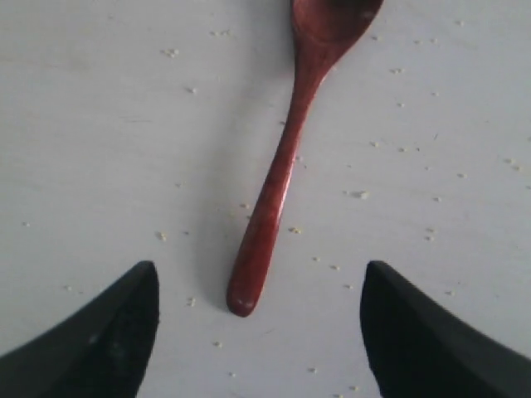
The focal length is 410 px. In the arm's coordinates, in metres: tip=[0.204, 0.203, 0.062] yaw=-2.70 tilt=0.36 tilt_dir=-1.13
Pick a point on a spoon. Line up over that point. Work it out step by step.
Spoon: at (327, 26)
Going straight down, the gripper lands at: (259, 253)
Offset right in the image ≈ 0.030 m
Offset up in the image ≈ 0.102 m
Image right, in the arm's axes = (cos(yaw), sin(yaw)) = (cos(-2.70), sin(-2.70)) = (-0.904, -0.427)
Image up, in the arm's axes = (-sin(yaw), cos(yaw)) = (0.427, -0.904)
Move = offset right * image right + offset up * image up = 0.030 * (-0.904, -0.427) + 0.102 * (0.427, -0.904) = (0.016, -0.105) m
Target = tip + move = (0.204, 0.203) + (0.016, -0.105) = (0.220, 0.098) m
Distance to move = sqrt(0.016^2 + (-0.105)^2) = 0.106 m
Lined up to begin with (within 0.02 m)? 0.106 >= 0.02, so no
